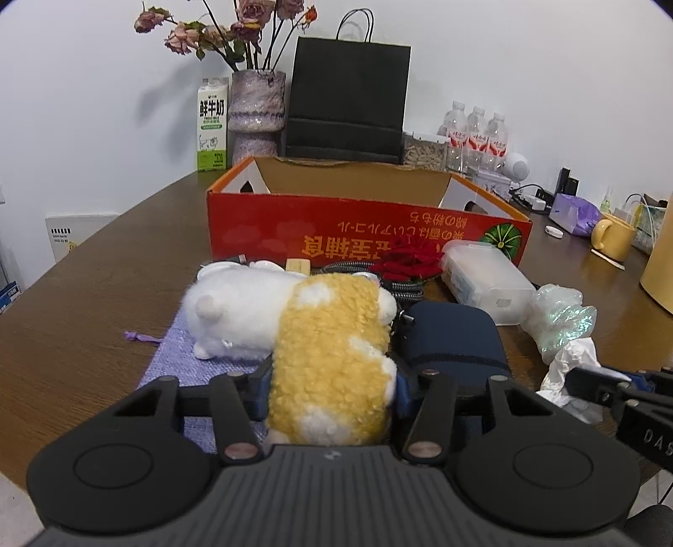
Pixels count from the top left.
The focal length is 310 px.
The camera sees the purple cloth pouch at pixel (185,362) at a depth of 6.7 in.
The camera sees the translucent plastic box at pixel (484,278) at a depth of 9.2 in.
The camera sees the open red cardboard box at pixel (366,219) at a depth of 10.5 in.
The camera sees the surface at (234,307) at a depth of 6.0 in.
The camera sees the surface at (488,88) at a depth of 25.4 in.
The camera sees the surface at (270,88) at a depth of 22.7 in.
